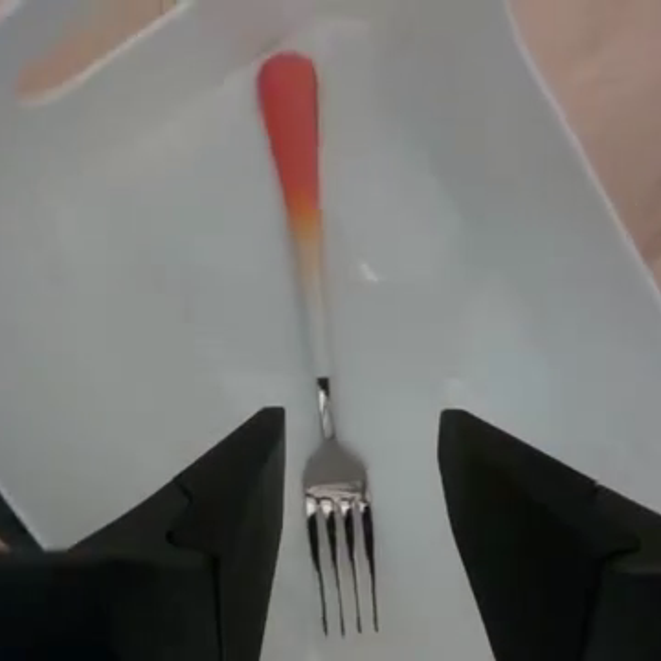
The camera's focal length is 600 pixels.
Q: With 10 cm more along my pointing direction, would I still be short of the orange-handled fork at pixel (311, 276)?
A: No.
Q: For the next grasp on the orange-handled fork at pixel (311, 276), shift left or shift right?
A: Left.
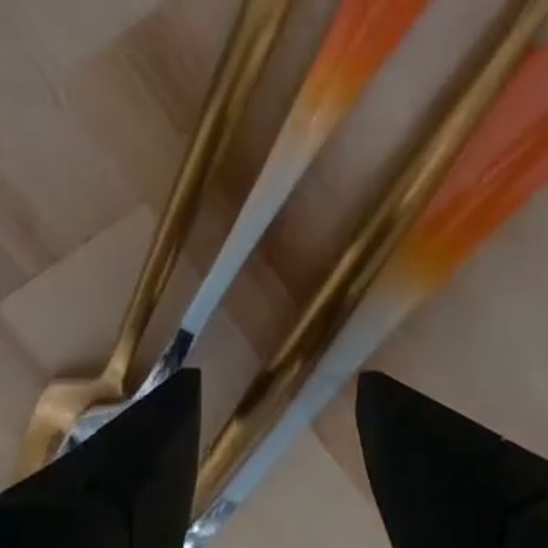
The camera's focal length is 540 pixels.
Q: For the next grasp on the orange forks at pixel (435, 234), shift left or shift right?
A: Right.
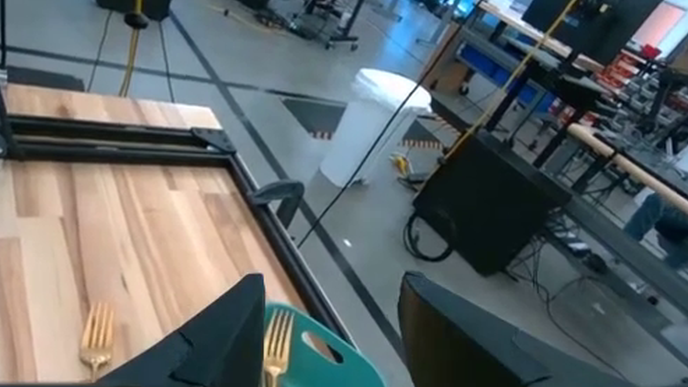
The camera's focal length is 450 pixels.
Q: For the next grasp on the gold fork at pixel (277, 365), shift left or shift right?
A: Left.
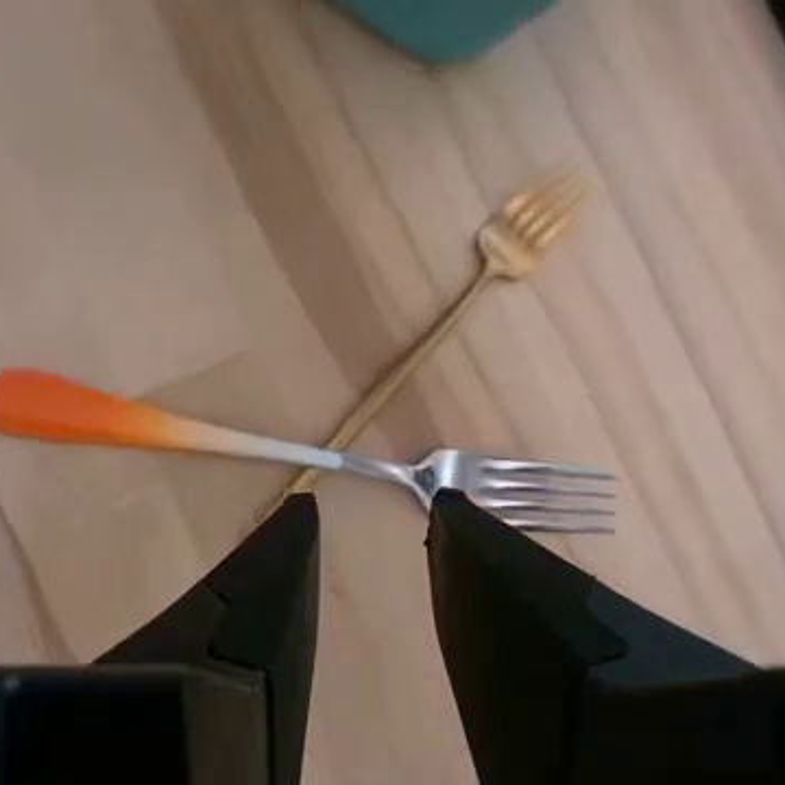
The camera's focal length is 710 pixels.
Q: For the next grasp on the orange-handled fork at pixel (260, 448), shift left or shift right?
A: Left.
